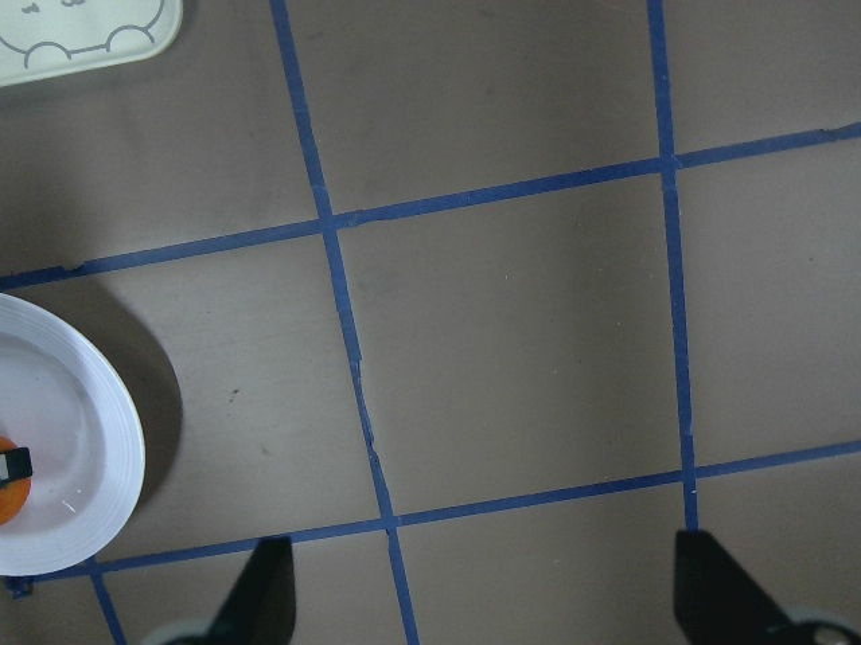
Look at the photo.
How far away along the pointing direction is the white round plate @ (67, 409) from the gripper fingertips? 0.30 meters
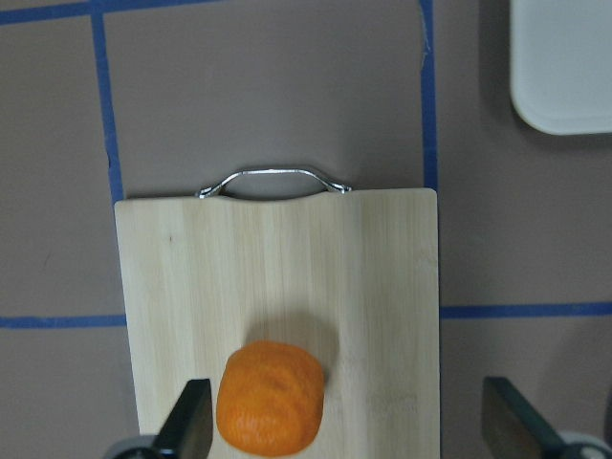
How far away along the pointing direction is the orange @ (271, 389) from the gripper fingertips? 0.11 meters
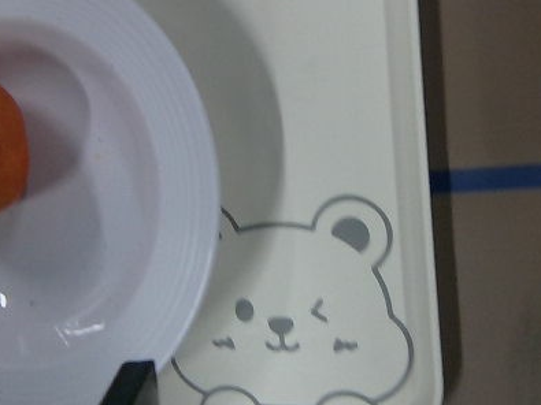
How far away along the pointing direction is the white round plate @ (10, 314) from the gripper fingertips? 0.16 meters
